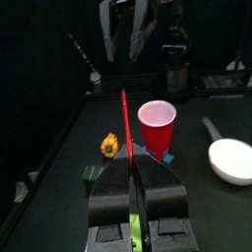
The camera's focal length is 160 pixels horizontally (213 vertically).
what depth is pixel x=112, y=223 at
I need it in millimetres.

73 millimetres.

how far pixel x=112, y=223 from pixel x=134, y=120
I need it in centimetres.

51.9 centimetres.

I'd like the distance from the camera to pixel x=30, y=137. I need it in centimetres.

42.9 centimetres.

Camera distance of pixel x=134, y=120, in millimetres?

588 millimetres.

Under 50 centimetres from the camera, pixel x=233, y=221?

Yes.

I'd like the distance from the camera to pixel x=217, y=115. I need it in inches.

21.5 inches.

